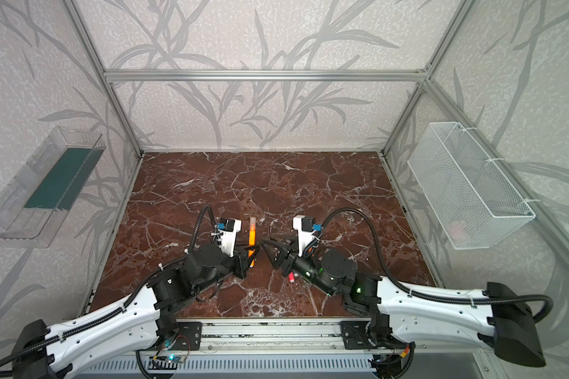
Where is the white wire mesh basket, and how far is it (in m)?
(469, 210), 0.785 m
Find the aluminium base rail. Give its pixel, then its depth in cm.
(319, 336), 76.6 cm
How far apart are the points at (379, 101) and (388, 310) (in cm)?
84.1
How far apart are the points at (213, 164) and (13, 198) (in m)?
0.699
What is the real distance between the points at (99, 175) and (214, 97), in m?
0.536
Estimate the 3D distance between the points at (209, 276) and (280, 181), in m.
0.633
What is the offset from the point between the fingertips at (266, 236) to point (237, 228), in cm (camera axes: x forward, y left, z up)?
-3.1, 7.5, 2.8
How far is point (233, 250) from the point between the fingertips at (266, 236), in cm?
9.8
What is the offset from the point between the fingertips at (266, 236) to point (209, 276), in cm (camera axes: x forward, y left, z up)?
-12.3, 13.0, -5.6
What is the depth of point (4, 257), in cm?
60.6
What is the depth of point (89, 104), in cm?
92.0
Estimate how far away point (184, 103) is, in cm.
108.4
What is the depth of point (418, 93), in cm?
101.1
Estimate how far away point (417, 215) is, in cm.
106.8
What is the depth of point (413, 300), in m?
0.499
